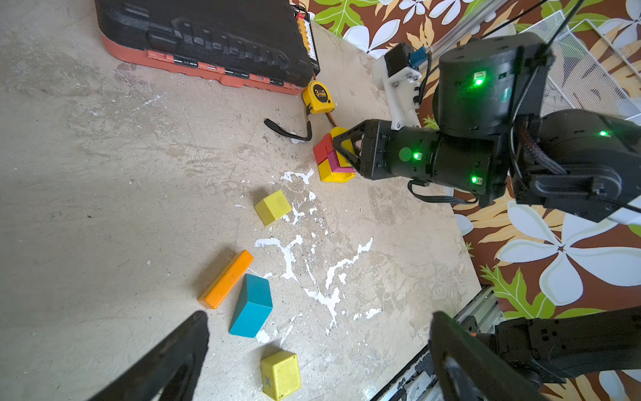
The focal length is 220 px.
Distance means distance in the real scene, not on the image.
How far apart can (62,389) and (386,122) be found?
0.353m

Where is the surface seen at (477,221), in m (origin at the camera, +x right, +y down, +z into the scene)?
(0.505, 0.070, 0.716)

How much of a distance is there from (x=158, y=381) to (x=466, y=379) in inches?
4.02

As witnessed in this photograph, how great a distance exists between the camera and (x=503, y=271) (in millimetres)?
666

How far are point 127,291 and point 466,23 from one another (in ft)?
3.278

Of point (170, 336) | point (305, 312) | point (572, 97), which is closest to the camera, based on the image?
point (170, 336)

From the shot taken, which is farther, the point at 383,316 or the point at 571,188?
the point at 383,316

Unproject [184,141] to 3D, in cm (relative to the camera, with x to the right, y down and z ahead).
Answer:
(-16.1, -6.2, 26.7)

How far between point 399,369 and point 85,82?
534mm

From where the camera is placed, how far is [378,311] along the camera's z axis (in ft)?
1.214

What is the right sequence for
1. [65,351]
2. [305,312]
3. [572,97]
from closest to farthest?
[65,351]
[305,312]
[572,97]

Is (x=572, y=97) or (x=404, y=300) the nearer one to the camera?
(x=404, y=300)

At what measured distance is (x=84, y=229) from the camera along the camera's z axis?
192 mm

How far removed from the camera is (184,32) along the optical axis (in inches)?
9.77

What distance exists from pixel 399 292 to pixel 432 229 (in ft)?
0.768

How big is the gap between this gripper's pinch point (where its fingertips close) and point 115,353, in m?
0.197

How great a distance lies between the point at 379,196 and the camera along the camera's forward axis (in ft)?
1.575

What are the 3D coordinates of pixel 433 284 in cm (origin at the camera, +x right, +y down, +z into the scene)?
(25.4, 18.0, 49.9)

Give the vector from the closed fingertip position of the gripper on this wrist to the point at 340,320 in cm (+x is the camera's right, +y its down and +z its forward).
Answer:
(3.1, 11.3, 22.7)

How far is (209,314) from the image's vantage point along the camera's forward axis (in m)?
0.228

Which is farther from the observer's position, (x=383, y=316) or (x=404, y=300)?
(x=404, y=300)

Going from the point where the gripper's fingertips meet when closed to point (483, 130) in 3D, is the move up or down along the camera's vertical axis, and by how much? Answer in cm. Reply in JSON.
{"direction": "up", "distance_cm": 10.3}

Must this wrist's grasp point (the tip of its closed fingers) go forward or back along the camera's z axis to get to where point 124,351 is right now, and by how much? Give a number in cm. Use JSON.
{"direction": "forward", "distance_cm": 9.0}

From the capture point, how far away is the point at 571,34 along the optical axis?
544mm

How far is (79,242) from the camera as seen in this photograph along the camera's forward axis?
18.8 cm

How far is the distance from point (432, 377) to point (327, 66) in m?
0.625

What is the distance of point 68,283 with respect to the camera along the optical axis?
17.7 centimetres
